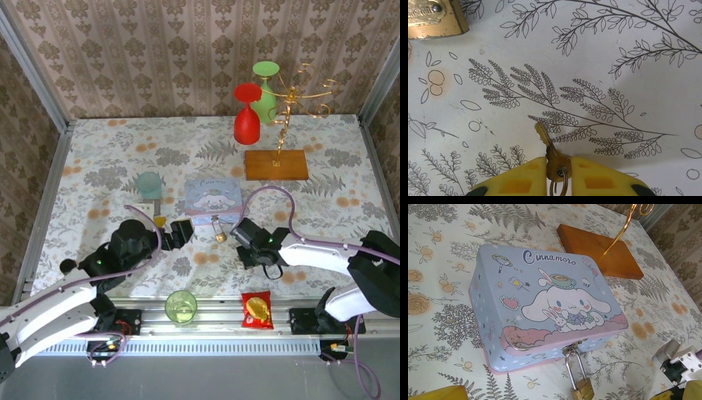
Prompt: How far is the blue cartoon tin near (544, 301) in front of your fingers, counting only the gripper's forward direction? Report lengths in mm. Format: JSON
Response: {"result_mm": 147}

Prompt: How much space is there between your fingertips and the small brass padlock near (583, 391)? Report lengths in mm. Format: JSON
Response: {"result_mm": 179}

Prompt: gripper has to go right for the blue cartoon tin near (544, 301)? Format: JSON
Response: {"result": false}

